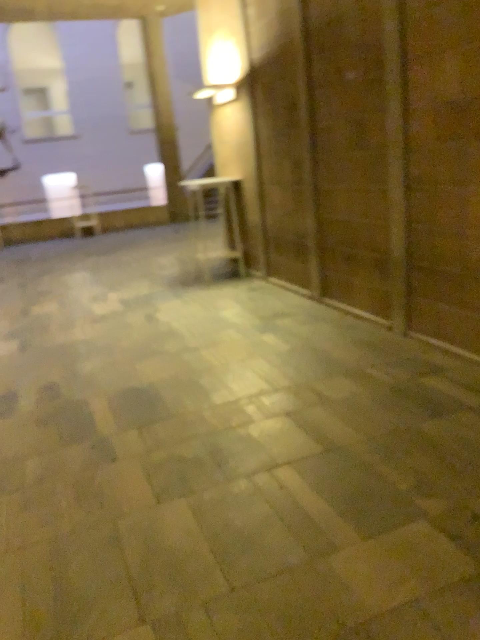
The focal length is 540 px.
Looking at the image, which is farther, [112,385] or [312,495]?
[112,385]

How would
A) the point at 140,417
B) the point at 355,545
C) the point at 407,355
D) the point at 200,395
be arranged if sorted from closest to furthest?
1. the point at 355,545
2. the point at 140,417
3. the point at 200,395
4. the point at 407,355

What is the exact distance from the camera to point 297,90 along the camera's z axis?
4.45 meters

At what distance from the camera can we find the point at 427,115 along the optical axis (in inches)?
132

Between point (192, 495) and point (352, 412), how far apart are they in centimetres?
102

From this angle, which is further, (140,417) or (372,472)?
(140,417)

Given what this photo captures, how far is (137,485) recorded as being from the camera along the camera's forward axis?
2467mm

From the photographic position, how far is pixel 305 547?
1.97 m

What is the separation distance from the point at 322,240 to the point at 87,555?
330 centimetres

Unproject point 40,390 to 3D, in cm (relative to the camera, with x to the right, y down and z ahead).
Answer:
(-137, 53, 374)

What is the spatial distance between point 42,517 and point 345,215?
312 cm

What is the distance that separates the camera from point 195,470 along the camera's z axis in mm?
2539

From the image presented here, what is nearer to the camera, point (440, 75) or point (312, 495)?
point (312, 495)

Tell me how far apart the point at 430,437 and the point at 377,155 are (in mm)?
2095

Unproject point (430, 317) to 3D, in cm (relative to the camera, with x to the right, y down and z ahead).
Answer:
(130, 3, 370)

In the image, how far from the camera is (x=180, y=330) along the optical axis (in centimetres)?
468

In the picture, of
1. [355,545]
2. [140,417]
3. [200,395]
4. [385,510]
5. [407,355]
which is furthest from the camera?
[407,355]

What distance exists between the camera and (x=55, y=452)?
9.41 feet

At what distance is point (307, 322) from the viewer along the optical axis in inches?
176

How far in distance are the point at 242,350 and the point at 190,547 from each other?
83.4 inches

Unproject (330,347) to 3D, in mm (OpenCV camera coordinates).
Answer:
(649, 246, 3871)

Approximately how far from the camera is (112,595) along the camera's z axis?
1.84 metres

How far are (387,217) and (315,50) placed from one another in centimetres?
161
